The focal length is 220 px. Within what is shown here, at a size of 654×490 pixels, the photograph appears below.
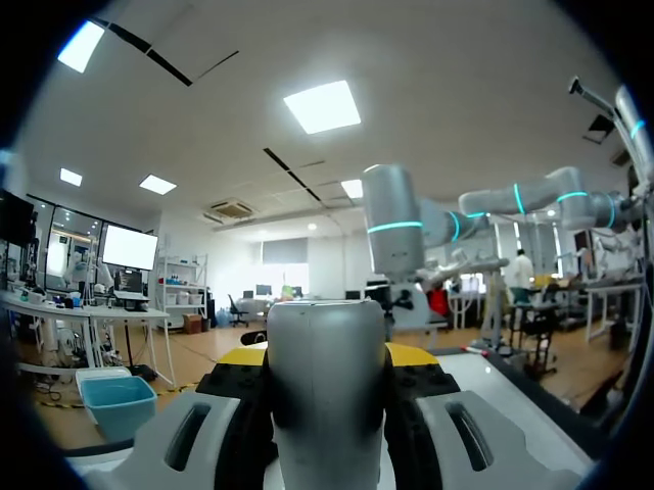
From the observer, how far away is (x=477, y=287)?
3901 millimetres

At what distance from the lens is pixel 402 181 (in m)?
0.341

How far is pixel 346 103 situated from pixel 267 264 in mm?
4638

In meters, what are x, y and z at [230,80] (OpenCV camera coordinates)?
(-0.866, -1.469, 1.242)

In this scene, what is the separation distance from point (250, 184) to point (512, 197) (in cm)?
336.2

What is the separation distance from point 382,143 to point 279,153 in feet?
4.176

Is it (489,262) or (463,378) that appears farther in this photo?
(489,262)

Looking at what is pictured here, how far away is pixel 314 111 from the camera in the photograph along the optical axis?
1.719 m

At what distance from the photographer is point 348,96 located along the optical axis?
5.056ft

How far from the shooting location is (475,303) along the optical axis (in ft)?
12.592

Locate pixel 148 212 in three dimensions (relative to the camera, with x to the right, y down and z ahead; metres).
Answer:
(-4.235, -0.922, 3.592)

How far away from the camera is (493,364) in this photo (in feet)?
1.432

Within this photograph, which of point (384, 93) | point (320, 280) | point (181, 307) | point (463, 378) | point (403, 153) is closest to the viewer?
point (463, 378)

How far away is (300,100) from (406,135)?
4.087ft

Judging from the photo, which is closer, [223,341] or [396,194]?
[396,194]

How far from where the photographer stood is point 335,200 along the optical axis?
13.088 ft

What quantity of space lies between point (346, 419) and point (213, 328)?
5263 mm

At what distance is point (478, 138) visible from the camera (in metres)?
1.895

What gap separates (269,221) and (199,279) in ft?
7.233

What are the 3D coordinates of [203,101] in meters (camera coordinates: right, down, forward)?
(-1.217, -1.435, 1.400)

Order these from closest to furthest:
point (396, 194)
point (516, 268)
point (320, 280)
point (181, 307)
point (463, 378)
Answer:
point (396, 194) → point (463, 378) → point (516, 268) → point (181, 307) → point (320, 280)

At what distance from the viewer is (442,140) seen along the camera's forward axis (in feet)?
6.857
